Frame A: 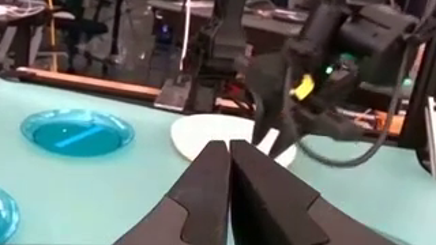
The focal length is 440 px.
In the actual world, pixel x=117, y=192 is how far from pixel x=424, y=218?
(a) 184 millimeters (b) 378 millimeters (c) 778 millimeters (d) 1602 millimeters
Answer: (b) 378 millimeters
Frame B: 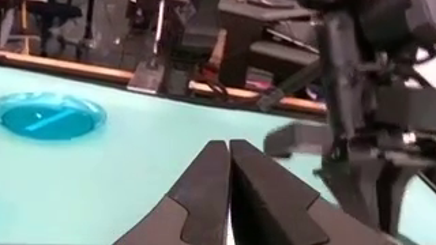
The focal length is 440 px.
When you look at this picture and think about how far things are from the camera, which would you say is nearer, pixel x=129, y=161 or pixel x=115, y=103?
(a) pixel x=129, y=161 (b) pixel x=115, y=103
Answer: (a) pixel x=129, y=161
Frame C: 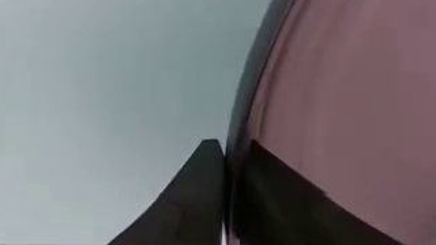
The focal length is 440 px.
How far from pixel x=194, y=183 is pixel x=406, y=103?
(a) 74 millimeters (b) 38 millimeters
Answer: (a) 74 millimeters
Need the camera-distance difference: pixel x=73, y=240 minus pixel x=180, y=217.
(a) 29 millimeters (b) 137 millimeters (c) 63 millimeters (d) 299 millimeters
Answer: (b) 137 millimeters
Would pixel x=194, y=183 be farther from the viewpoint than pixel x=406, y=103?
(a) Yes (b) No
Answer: (b) No
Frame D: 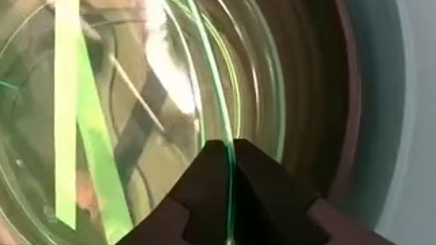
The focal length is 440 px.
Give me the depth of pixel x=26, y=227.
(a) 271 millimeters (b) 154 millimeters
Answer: (b) 154 millimeters
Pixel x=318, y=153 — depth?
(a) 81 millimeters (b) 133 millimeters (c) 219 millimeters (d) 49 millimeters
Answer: (b) 133 millimeters
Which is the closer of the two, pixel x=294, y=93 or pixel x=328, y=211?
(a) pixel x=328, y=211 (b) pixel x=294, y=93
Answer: (a) pixel x=328, y=211
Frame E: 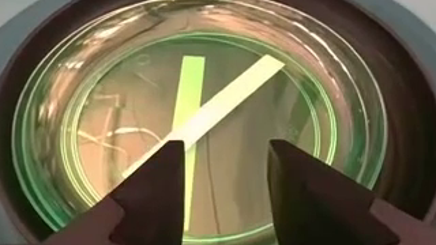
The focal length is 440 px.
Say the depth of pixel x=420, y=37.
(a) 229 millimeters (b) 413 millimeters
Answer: (a) 229 millimeters
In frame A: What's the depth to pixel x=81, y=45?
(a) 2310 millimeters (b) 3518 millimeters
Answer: (b) 3518 millimeters
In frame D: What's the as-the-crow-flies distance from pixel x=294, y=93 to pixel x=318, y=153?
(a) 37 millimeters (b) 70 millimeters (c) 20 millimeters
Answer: (c) 20 millimeters
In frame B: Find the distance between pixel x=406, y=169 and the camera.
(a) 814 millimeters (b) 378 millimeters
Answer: (b) 378 millimeters
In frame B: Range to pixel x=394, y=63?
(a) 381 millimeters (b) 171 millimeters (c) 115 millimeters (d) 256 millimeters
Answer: (a) 381 millimeters
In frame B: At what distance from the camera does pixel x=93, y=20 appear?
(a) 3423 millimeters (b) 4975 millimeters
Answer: (a) 3423 millimeters
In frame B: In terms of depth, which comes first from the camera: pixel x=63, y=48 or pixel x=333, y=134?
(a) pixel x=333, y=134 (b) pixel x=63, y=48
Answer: (a) pixel x=333, y=134
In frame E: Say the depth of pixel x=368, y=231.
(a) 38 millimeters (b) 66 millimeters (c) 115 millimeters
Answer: (b) 66 millimeters
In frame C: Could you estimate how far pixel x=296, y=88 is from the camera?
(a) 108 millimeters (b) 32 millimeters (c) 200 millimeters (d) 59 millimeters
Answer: (a) 108 millimeters
